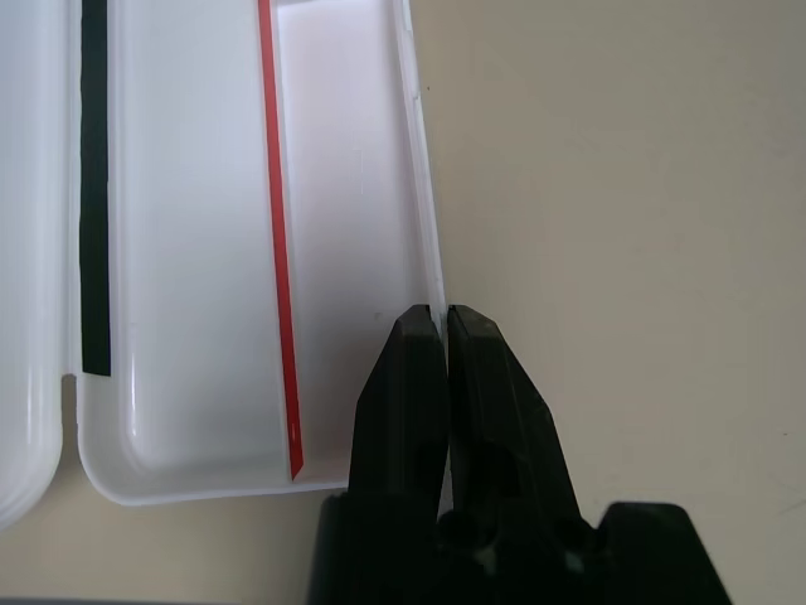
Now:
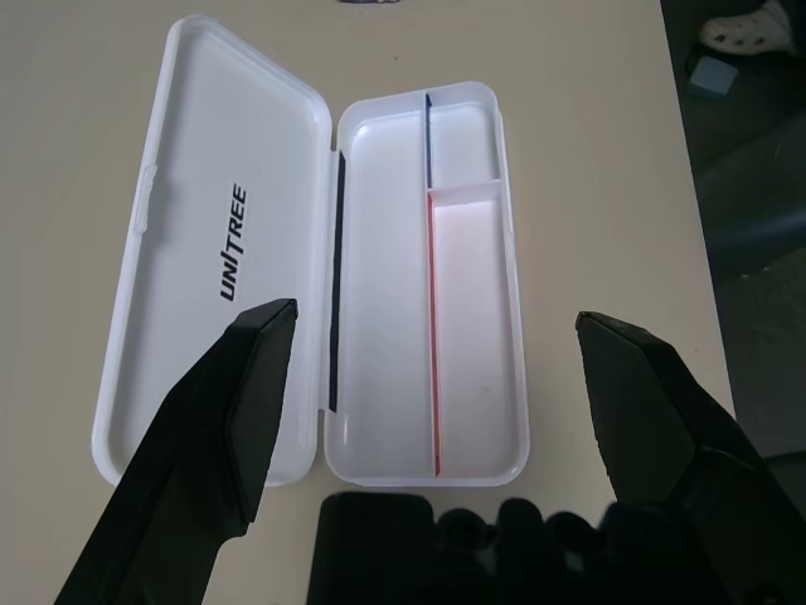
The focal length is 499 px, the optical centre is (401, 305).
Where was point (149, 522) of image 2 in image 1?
on the gripper
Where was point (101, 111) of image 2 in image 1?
out of view
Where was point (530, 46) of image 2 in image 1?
out of view
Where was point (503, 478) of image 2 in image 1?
hidden
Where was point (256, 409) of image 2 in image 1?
on the gripper
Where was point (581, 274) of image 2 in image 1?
[753, 222]
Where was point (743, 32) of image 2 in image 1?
out of view
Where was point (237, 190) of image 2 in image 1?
out of view
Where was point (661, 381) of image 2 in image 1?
on the gripper
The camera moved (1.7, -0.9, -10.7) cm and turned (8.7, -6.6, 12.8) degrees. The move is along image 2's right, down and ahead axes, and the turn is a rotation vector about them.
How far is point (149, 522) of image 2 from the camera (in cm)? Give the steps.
Same point in image 1: it moves with the camera, so can't triangulate
Depth ≈ 6.5 cm
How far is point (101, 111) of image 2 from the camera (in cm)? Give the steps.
Same point in image 1: out of view, so can't triangulate
Depth ≈ 34.6 cm
